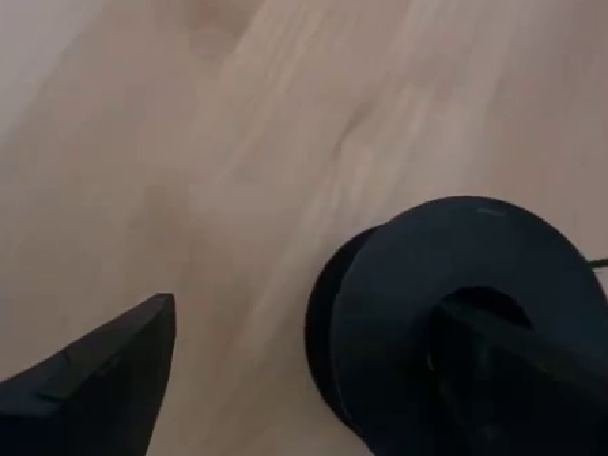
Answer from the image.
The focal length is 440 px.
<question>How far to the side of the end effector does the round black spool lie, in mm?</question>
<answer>About 36mm to the right.</answer>
